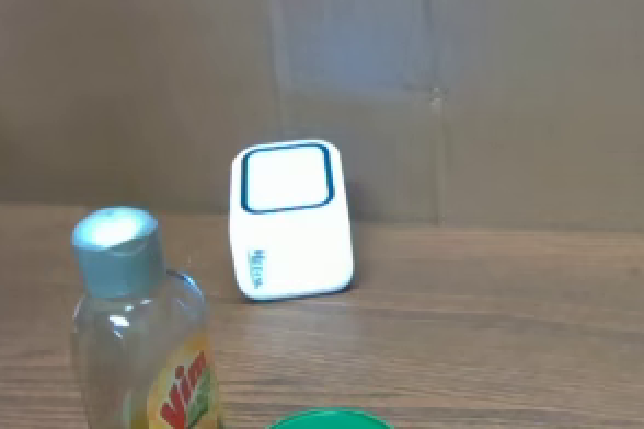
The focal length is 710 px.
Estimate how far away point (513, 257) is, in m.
0.582
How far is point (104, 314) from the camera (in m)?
0.270
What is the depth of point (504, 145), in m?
0.609
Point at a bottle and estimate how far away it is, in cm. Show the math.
Position in the image: (143, 360)
Edge pixels: (86, 406), (216, 383)
Size in the image = √((216 − 86)² + (406 − 383)²) = 132 px
Real size ≈ 5.0 cm
Distance = focal length × real size / size in the image = 710 × 5.0 / 132 = 26.9 cm
